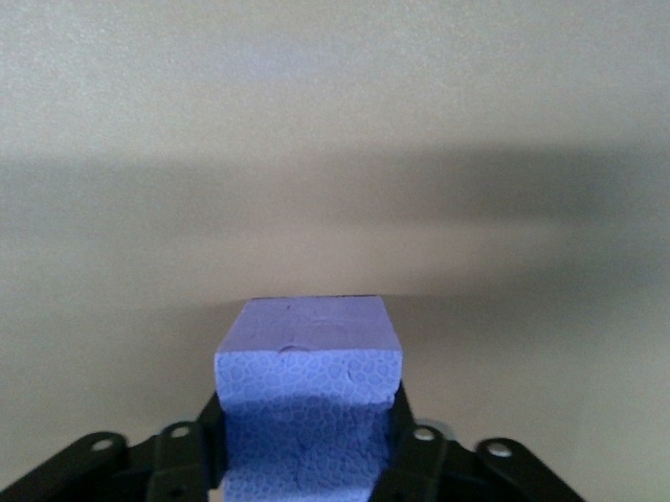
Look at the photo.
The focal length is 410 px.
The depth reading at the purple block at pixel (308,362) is 12.7 cm.
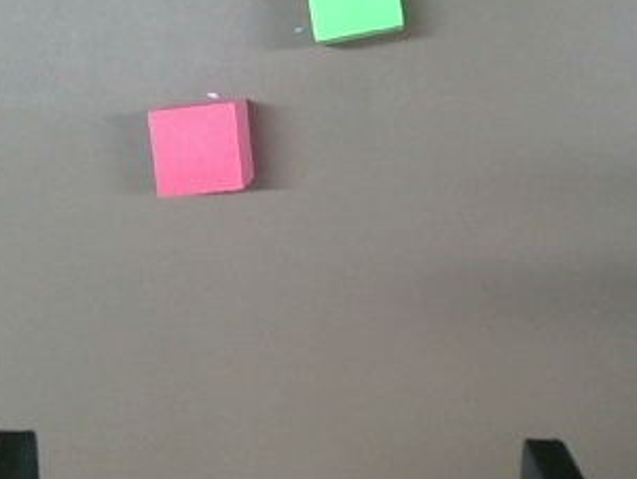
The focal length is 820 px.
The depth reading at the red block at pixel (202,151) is 55.7 cm.
